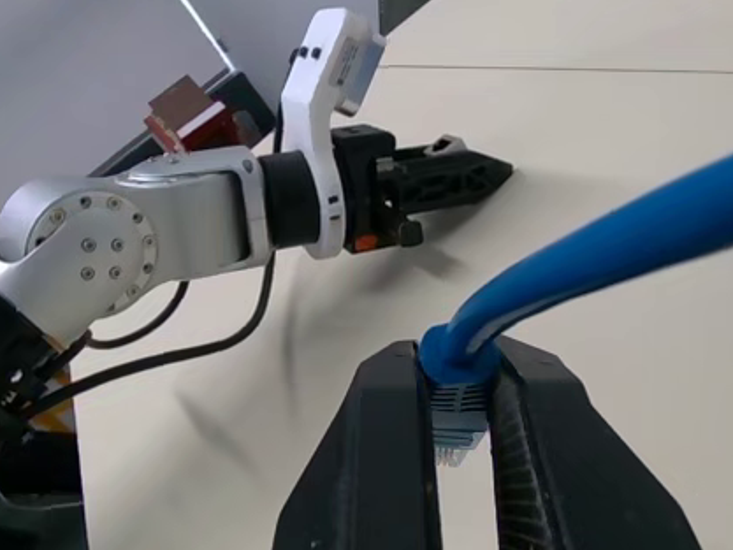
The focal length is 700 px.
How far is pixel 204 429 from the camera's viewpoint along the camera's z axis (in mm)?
372

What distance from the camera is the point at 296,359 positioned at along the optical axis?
1.226 feet

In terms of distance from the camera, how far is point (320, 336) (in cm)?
37.6

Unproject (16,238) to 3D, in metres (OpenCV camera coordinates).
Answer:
(-0.137, -0.014, 0.272)

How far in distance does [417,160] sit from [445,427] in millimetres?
272

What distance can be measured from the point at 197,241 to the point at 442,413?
0.238m

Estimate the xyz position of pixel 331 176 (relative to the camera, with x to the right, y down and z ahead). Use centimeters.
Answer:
(-1.6, -4.6, 32.7)

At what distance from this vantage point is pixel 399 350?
91mm

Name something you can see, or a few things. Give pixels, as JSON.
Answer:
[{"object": "blue cable", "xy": [670, 202]}]

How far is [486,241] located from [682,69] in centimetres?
13.7

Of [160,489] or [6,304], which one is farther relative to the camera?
[160,489]

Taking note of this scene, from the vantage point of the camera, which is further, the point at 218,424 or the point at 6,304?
the point at 218,424

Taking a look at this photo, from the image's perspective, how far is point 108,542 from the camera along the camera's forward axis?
0.349 m

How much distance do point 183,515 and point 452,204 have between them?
0.678 ft

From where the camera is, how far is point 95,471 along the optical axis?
1.337ft

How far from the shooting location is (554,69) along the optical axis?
0.443 meters

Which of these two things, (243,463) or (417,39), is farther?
(417,39)

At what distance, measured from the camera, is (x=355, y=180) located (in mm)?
339
